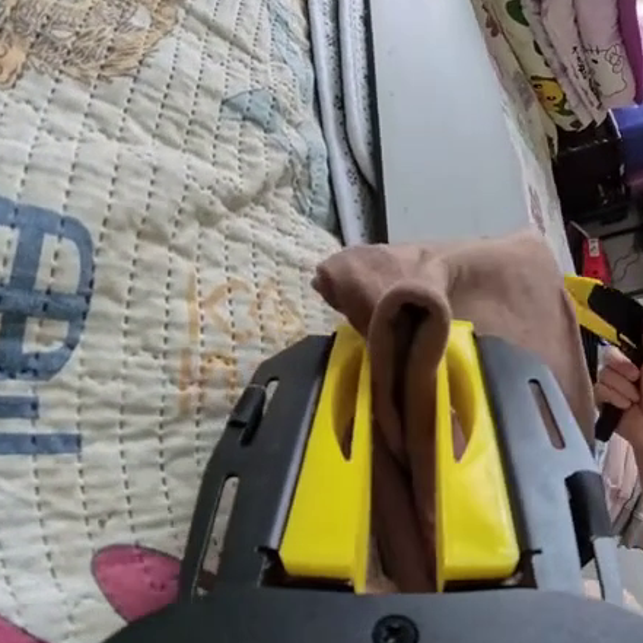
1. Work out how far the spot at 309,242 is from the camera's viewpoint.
Depth: 28.3 centimeters.
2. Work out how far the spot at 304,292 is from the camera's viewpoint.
Depth: 26.6 centimeters.
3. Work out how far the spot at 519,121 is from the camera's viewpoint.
Depth: 119.0 centimeters.
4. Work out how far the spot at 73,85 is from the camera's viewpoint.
Depth: 16.1 centimeters.
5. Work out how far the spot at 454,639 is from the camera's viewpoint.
Depth: 4.4 centimeters.
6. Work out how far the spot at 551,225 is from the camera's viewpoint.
Depth: 131.5 centimeters.
